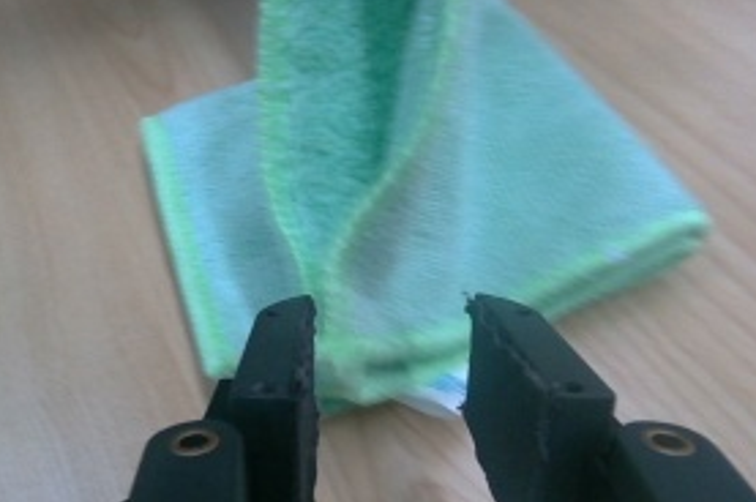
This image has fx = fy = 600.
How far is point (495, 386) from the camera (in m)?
0.089
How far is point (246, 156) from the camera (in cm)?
19.2
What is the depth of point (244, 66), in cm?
22.7
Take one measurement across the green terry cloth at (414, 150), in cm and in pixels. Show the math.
Real size ≈ 13.2 cm
Edges: (175, 264), (577, 73)
Size in the image = √((577 - 175)² + (264 - 73)²) = 445 px
